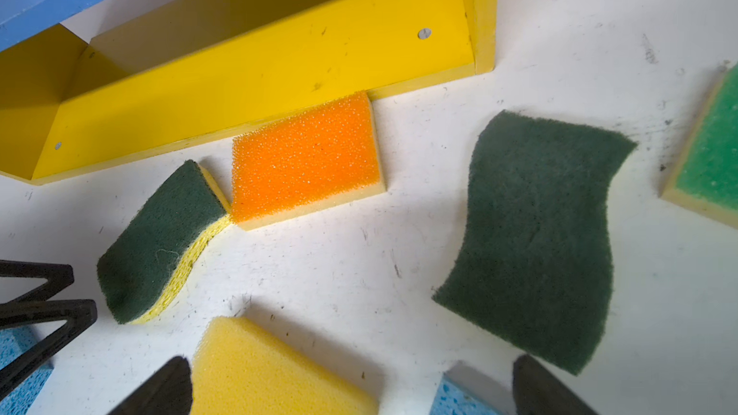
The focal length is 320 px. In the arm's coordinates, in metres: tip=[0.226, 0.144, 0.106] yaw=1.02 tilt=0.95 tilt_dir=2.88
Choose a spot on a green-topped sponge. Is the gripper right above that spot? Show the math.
Green-topped sponge: pixel (143, 268)
Spot straight below the gripper: (417, 361)
Gap right in the image ≈ -0.207 m
Gap up in the image ≈ 0.057 m
Image right, in the arm's axes = (cos(yaw), sin(yaw)) = (cos(1.02), sin(1.02)) = (0.523, 0.852)
Image up, in the arm's axes = (-sin(yaw), cos(yaw)) = (-0.852, 0.523)
Move = gap right · image right + gap up · image up = -0.207 · (0.523, 0.852) + 0.057 · (-0.852, 0.523) = (-0.157, -0.147) m
New position = tip + move = (0.226, 0.144) + (-0.157, -0.147) = (0.069, -0.003) m
Length of the move = √((-0.157)² + (-0.147)²) = 0.215 m
Lined up (within 0.02 m)? 0.215 ≥ 0.02, so no
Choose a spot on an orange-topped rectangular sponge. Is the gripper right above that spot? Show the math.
Orange-topped rectangular sponge: pixel (303, 164)
Spot straight below the gripper: (417, 361)
Gap right in the image ≈ -0.068 m
Gap up in the image ≈ 0.117 m
Image right, in the arm's axes = (cos(yaw), sin(yaw)) = (cos(1.02), sin(1.02)) = (0.523, 0.852)
Image up, in the arm's axes = (-sin(yaw), cos(yaw)) = (-0.852, 0.523)
Move = gap right · image right + gap up · image up = -0.068 · (0.523, 0.852) + 0.117 · (-0.852, 0.523) = (-0.135, 0.003) m
New position = tip + move = (0.226, 0.144) + (-0.135, 0.003) = (0.091, 0.147) m
Length of the move = √((-0.135)² + 0.003²) = 0.135 m
Lined up (within 0.02 m)? 0.135 ≥ 0.02, so no
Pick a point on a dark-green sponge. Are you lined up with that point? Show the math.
Dark-green sponge: pixel (528, 282)
Spot straight below the gripper: (417, 361)
Gap right in the image ≈ 0.059 m
Gap up in the image ≈ 0.034 m
Image right, in the arm's axes = (cos(yaw), sin(yaw)) = (cos(1.02), sin(1.02)) = (0.523, 0.852)
Image up, in the arm's axes = (-sin(yaw), cos(yaw)) = (-0.852, 0.523)
Move = gap right · image right + gap up · image up = 0.059 · (0.523, 0.852) + 0.034 · (-0.852, 0.523) = (0.002, 0.068) m
New position = tip + move = (0.226, 0.144) + (0.002, 0.068) = (0.228, 0.212) m
Length of the move = √(0.002² + 0.068²) = 0.068 m
Lined up (within 0.02 m)? 0.068 ≥ 0.02, so no
